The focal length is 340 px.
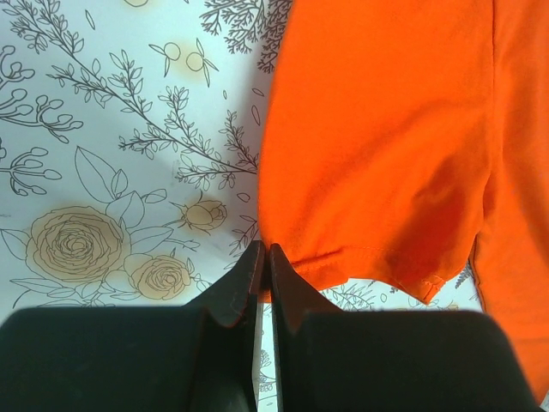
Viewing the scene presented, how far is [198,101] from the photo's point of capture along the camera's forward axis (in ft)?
0.45

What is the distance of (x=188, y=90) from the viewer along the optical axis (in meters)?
0.13

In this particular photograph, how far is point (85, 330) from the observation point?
0.03 meters

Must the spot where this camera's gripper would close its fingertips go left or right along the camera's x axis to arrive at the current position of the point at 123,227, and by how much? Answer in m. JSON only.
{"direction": "left", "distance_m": 0.063}

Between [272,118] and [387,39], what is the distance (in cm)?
6.3

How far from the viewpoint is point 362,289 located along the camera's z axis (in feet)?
0.72

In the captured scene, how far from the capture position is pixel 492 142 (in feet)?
0.64

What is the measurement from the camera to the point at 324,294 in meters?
0.21

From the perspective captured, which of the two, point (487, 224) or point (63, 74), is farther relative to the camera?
point (487, 224)

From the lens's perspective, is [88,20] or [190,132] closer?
[88,20]

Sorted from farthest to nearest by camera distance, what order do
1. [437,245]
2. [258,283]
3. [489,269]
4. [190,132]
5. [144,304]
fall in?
[489,269] > [437,245] > [144,304] > [190,132] > [258,283]

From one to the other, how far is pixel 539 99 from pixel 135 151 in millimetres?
219

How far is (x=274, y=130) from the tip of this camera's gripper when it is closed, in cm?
5.3

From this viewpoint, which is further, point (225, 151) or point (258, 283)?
point (225, 151)

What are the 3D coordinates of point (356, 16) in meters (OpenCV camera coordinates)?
(0.038, -0.082, 0.142)

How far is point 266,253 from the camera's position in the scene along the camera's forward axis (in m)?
0.13

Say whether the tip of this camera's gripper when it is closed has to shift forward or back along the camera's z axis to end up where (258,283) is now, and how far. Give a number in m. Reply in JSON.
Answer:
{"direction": "back", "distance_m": 0.054}

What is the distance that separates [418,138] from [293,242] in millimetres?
86

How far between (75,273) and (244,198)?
83 mm

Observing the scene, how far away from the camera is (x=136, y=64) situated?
124 mm

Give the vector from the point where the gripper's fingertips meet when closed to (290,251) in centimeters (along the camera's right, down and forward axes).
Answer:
(1.3, 0.4, 2.9)

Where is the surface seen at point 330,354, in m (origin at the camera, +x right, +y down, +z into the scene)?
(0.006, 0.013, 0.031)

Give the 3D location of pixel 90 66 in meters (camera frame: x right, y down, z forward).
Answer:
(-0.064, -0.051, 0.119)

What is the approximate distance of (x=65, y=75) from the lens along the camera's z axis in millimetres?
118

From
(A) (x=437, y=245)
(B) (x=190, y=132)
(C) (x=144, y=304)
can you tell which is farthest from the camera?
(A) (x=437, y=245)

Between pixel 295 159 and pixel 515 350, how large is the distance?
0.33 m
